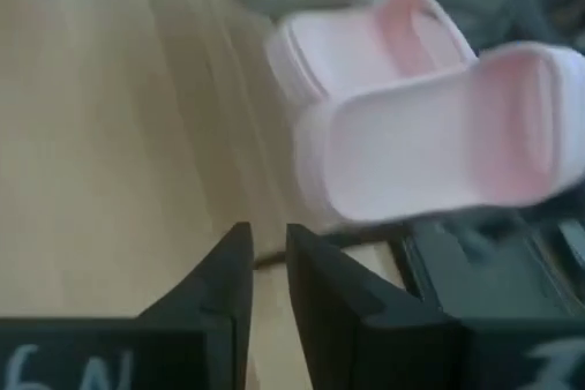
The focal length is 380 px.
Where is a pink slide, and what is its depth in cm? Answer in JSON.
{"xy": [474, 135], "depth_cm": 22.3}
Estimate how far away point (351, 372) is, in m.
0.067
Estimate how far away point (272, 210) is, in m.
0.402
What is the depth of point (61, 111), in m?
0.317
